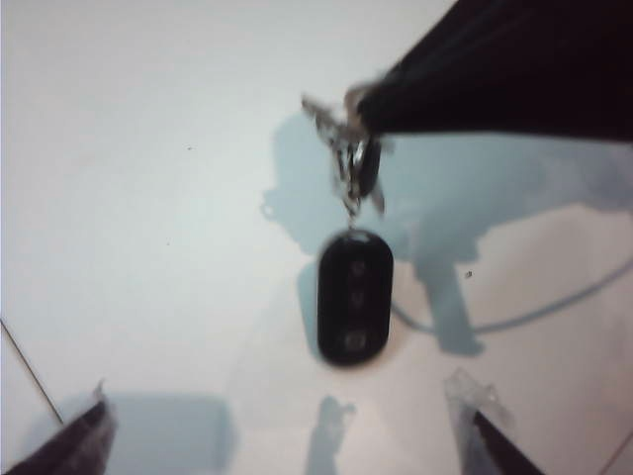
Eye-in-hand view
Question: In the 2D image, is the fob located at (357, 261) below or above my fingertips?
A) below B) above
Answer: B) above

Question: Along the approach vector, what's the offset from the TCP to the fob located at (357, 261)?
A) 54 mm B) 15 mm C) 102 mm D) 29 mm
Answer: C) 102 mm

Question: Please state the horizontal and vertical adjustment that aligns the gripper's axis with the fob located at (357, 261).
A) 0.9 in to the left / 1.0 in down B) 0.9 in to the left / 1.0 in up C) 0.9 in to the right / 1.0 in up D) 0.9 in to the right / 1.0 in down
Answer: D) 0.9 in to the right / 1.0 in down

